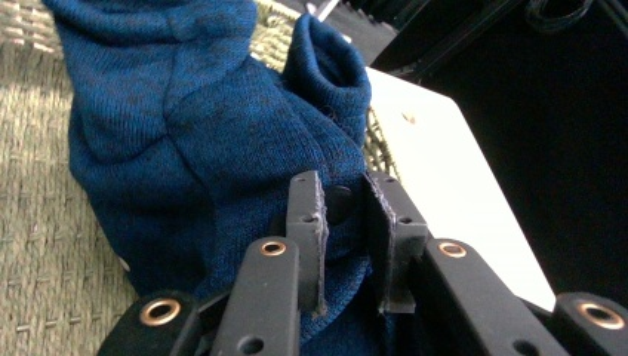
1. Please report the distance between the lens and point 376,266. A rough figure will do. Don't use digits.
nine centimetres
2. Please report the distance between the lens and the dark blue garment @ 200,140. A rough figure will do. Don't use digits.
thirteen centimetres
3. Please report the distance between the lens and point 317,190. A rough figure will do. Don't use digits.
nine centimetres
4. Please report the distance between the lens and point 624,238. A rough figure will do. Don't use digits.
one hundred thirteen centimetres
5. Please report the distance between the lens and point 493,196. A rough figure will do. Don't use digits.
sixty-five centimetres
6. Please report the distance between the lens and point 532,48. A rough figure will do. Don't use digits.
one hundred thirty-seven centimetres
7. Depth to point 517,155, please. A rough figure will do. Don't use digits.
one hundred forty centimetres
8. How far into the scene is point 85,249, counting from the camera? A rough figure will do. Don't use digits.
twenty centimetres
